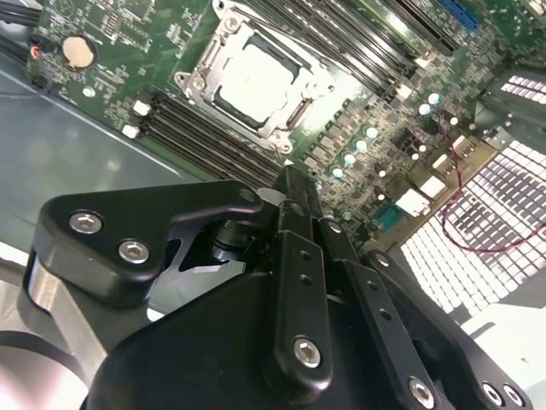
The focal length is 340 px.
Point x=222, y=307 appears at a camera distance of 7.3 cm.
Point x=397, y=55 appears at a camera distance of 23.7 cm.
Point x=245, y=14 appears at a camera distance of 22.1 cm.
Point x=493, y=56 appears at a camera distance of 24.2 cm.
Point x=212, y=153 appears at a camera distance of 27.4 cm.
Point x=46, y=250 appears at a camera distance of 6.7 cm.
